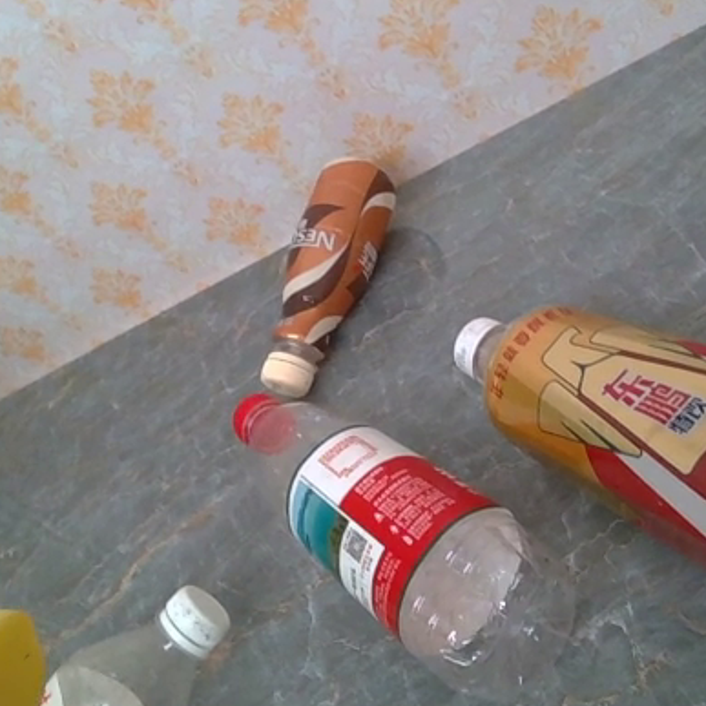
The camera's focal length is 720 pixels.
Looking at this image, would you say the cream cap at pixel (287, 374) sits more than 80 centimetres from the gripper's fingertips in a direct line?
No.
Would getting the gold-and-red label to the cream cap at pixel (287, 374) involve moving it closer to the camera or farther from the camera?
Farther.
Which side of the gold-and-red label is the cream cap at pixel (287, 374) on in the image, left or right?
Left.
